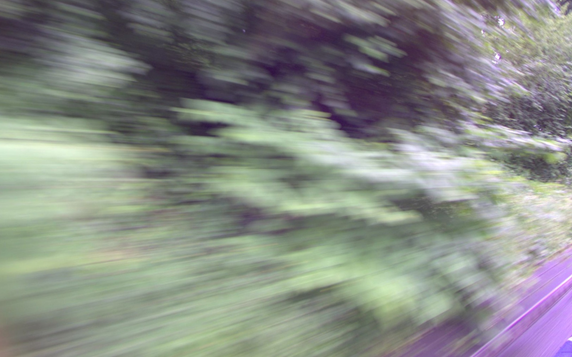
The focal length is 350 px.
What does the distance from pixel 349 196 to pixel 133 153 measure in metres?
2.64

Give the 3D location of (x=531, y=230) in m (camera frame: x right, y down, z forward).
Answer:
(4.35, 0.89, 6.04)

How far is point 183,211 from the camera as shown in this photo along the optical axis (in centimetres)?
387

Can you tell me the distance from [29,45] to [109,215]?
1.78 m

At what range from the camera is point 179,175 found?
426 cm

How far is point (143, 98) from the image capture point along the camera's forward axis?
4441 millimetres

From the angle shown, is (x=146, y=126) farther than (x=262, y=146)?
Yes

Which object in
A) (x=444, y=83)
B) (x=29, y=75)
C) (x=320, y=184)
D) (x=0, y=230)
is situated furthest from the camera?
(x=444, y=83)

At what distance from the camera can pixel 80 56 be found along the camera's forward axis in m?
3.99

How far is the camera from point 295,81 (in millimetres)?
4025

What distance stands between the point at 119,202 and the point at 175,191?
67 centimetres

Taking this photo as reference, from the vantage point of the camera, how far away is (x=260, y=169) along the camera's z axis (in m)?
3.13

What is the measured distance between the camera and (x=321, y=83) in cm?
412

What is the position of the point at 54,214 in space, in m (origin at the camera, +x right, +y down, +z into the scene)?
(-2.16, 0.32, 3.37)

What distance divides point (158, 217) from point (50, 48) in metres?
2.00

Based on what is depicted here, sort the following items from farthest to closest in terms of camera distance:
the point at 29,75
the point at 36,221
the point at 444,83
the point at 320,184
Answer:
the point at 444,83
the point at 29,75
the point at 36,221
the point at 320,184

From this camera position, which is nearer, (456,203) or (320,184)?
(320,184)

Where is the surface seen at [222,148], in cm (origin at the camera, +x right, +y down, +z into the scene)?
(-63, -29, 349)

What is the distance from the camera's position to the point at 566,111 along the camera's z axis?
12842mm

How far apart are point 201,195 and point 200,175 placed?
1.51 feet

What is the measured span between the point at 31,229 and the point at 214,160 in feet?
6.06

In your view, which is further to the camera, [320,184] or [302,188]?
[302,188]

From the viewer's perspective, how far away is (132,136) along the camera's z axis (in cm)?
421
